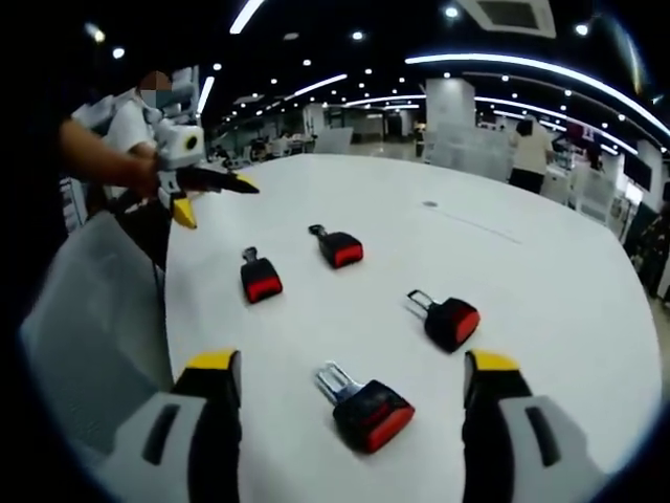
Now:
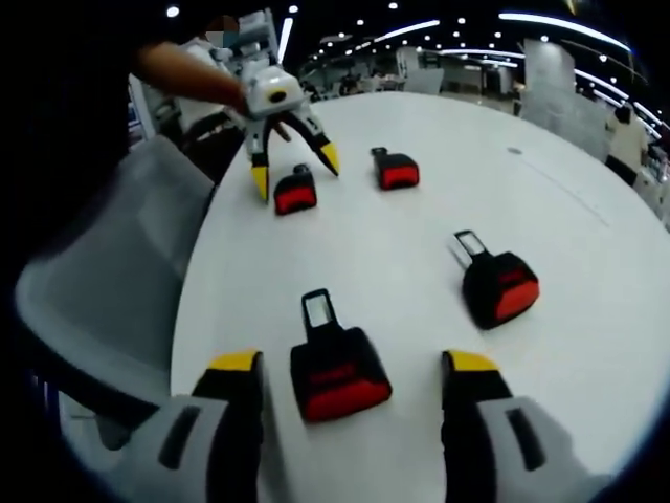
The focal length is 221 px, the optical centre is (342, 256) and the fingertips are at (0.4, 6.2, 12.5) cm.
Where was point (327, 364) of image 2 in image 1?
[366, 410]
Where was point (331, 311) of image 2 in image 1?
[344, 376]
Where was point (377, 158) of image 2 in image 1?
[321, 239]
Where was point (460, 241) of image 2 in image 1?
[412, 300]
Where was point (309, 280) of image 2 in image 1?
[306, 357]
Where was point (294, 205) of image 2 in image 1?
[263, 293]
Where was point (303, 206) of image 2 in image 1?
[270, 293]
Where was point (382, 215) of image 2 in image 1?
[340, 291]
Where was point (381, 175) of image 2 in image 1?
[332, 256]
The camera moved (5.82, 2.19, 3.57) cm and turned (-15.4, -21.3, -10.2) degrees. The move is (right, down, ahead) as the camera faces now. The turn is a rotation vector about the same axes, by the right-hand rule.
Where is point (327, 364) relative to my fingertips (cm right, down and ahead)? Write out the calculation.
Match in image 1: (366, 410)
Lens distortion: noticeable, but triangulation still works here
Corrected for the turn = (366, 410) rotated by (15.4, 21.3, 10.2) degrees = (424, 352)
Disparity in x = 424 - 327 = 97 px
Pixels from centre = 424 - 342 = 82 px
Depth = (focal length × move right - pixels from centre × move ahead) / disparity = (221 × 5.82 - 82 × 3.57) / 97 = (1286.22 - 292.74) / 97 = 993.48 / 97 = 10.2 cm
Right of the camera ≈ -0.8 cm
Down from the camera ≈ 5.4 cm
From the fingertips = (right, down, depth) - fingertips = (-0.8, 5.4, 10.2) - (0.4, 6.2, 12.5) = (-1.2, -0.8, -2.3) cm
Between the fingers? yes
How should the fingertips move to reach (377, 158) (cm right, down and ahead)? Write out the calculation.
Match in image 1: (321, 239)
Lens distortion: too large to triangulate
Depth ≈ 27.1 cm
Right of the camera ≈ 4.6 cm
Down from the camera ≈ -13.0 cm
From the fingertips = (right, down, depth) - fingertips = (4.6, -13.0, 27.1) - (0.4, 6.2, 12.5) = (4.2, -19.2, 14.6) cm
Between the fingers? no
